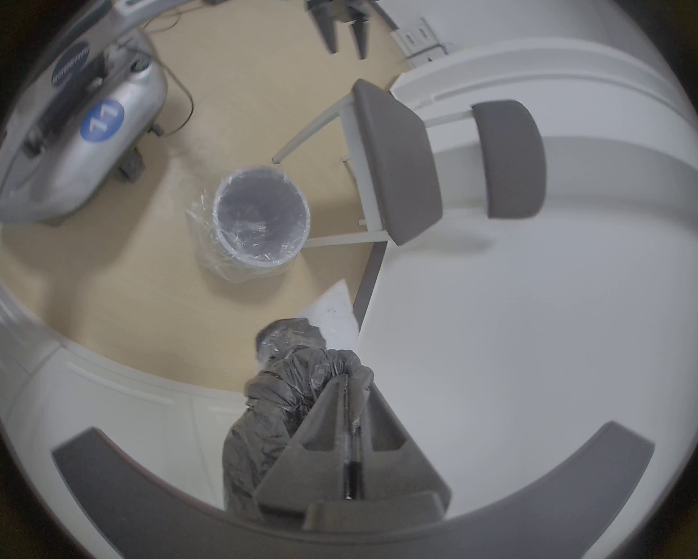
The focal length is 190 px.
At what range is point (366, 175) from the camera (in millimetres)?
390

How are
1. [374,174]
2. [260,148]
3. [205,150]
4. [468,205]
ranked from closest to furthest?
[374,174]
[205,150]
[260,148]
[468,205]

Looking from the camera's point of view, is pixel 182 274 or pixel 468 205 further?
pixel 468 205

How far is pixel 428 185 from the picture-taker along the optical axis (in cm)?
50.2

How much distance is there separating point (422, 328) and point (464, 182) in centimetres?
64.2

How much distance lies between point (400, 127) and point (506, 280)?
59.4 cm

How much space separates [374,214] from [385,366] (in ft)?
1.921

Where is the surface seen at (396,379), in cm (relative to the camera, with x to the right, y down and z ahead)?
(18.3, 38.0, 66.3)

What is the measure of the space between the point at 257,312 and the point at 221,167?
49.9 cm

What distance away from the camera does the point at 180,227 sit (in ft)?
1.364

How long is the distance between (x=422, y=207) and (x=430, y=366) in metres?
0.530

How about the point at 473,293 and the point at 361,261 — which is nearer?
the point at 473,293

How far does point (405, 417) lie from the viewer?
0.572 m

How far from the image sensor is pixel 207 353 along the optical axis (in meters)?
0.488

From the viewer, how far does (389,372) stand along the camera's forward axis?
693 mm

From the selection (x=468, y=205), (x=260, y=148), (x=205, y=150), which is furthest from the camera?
(x=468, y=205)

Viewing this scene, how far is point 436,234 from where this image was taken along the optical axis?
81.0 centimetres

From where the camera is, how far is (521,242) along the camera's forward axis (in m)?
0.543

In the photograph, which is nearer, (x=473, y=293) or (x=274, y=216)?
(x=274, y=216)

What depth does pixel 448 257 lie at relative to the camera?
2.392 feet

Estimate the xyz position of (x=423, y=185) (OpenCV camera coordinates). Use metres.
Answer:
(0.212, -0.269, 0.478)

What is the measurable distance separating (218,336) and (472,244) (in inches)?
39.04

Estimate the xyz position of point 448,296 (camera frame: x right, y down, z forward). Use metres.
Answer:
(0.381, 0.063, 0.669)
